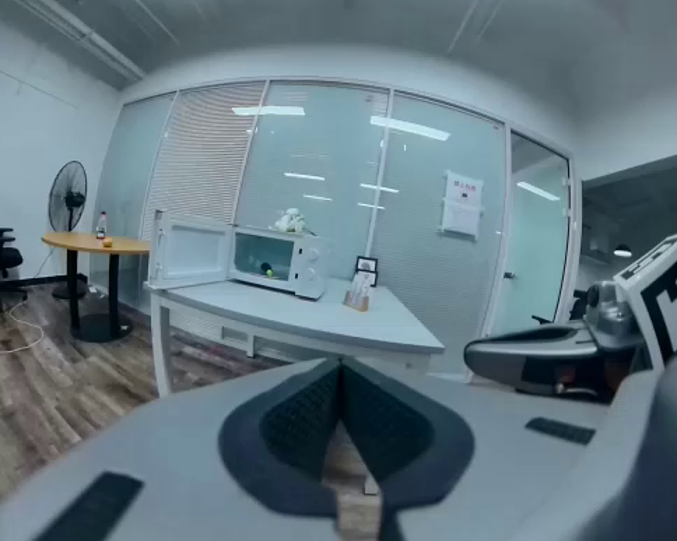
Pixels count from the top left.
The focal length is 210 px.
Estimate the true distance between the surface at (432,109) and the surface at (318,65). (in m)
Approximately 1.08 m

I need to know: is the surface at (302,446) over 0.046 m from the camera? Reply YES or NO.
YES

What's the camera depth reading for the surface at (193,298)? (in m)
Approximately 0.58 m

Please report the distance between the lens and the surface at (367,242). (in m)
Approximately 1.52 m

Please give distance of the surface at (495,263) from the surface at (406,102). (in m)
Approximately 1.52 m

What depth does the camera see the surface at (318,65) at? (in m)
Approximately 1.38 m

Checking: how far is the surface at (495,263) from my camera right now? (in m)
Approximately 1.50 m

